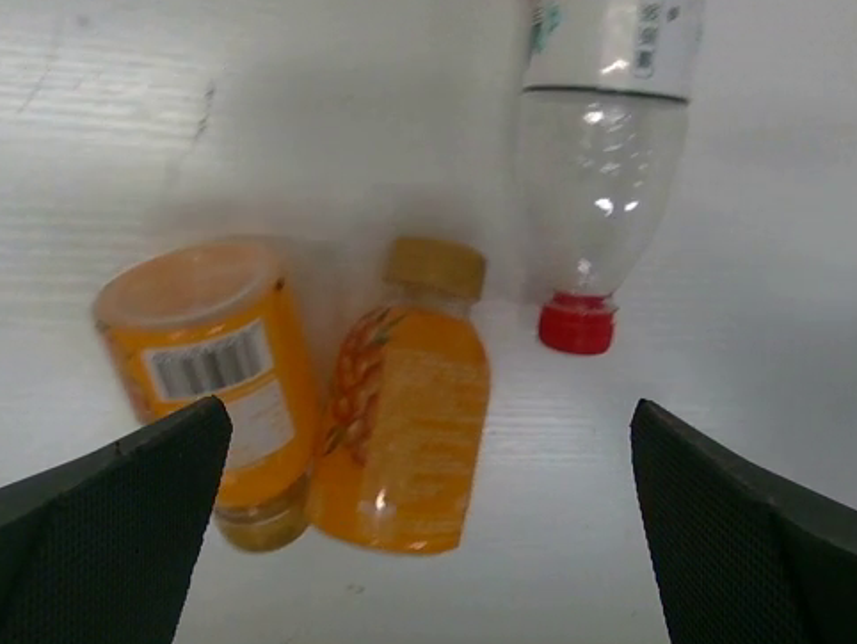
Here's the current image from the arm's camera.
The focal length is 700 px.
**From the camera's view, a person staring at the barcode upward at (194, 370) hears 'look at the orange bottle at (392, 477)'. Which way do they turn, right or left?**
right

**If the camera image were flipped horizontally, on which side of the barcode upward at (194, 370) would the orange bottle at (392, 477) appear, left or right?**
left

